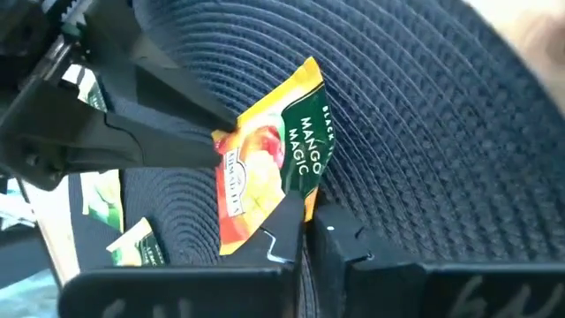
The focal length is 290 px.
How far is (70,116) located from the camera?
0.349 ft

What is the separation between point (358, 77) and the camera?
0.110 metres

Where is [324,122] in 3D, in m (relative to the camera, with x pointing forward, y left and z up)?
(0.110, -0.016, 0.014)

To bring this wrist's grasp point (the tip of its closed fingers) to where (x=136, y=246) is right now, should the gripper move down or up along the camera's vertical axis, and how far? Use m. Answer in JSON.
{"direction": "down", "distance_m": 0.049}

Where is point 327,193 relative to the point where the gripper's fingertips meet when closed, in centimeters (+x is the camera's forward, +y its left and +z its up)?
(1.3, -0.9, 0.4)

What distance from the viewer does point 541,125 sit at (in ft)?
0.266

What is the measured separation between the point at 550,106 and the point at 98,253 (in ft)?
1.068

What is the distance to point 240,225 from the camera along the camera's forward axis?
0.418ft

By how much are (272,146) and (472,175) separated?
0.073 m

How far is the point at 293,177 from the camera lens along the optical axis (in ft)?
0.368

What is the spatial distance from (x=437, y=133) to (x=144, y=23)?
0.619 feet

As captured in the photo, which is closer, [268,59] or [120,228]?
[268,59]

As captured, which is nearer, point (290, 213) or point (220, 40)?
point (290, 213)

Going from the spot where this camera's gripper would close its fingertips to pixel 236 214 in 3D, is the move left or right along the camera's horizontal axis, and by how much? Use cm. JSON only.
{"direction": "left", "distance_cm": 3.1}

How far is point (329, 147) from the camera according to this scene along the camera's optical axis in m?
0.107

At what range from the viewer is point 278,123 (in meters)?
0.123

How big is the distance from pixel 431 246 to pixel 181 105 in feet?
0.400

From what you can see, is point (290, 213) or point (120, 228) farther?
point (120, 228)

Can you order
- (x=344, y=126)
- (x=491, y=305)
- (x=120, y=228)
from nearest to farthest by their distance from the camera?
(x=491, y=305) < (x=344, y=126) < (x=120, y=228)

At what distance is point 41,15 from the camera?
4.45 inches

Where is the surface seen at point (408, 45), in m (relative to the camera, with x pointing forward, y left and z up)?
(0.099, -0.044, 0.039)

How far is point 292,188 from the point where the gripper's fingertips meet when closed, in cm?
1.0

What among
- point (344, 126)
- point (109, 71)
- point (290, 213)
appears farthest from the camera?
point (109, 71)

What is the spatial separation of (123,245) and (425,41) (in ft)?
0.819

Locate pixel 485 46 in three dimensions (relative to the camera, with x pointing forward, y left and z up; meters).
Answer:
(0.087, -0.062, 0.034)

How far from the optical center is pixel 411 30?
0.322 feet
